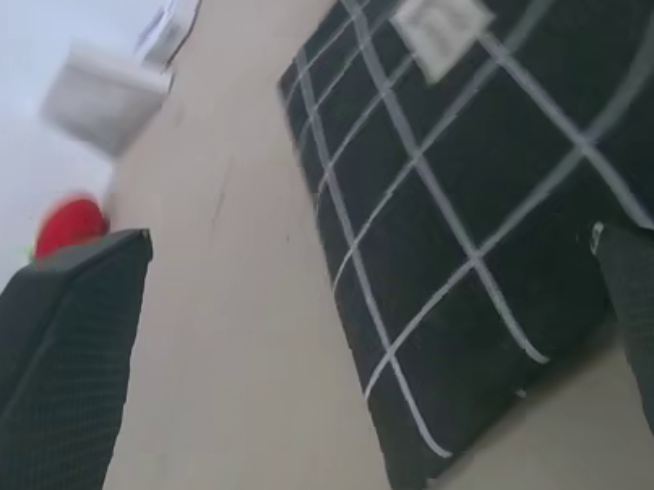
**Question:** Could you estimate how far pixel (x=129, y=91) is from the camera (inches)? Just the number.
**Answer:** 24.5

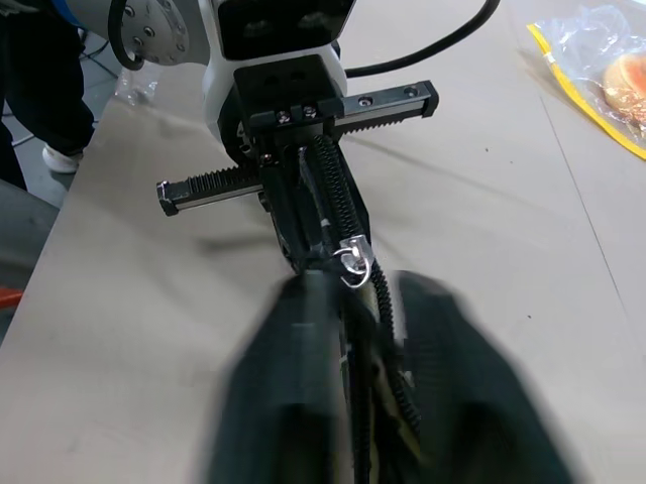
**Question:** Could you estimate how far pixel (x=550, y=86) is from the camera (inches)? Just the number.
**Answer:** 16.6

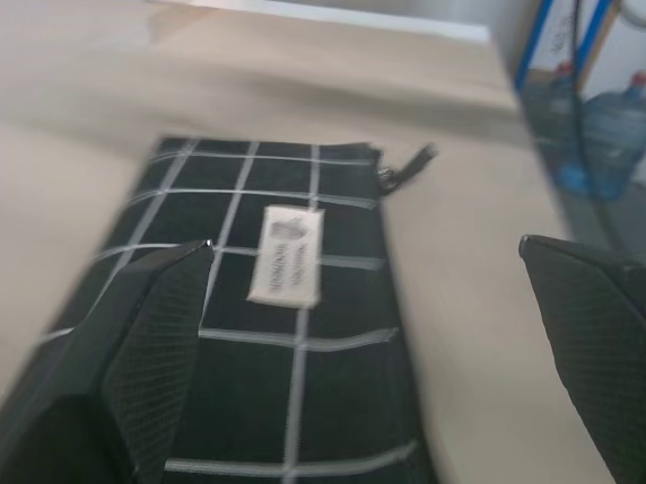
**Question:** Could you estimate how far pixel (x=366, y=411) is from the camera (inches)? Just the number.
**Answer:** 5.6

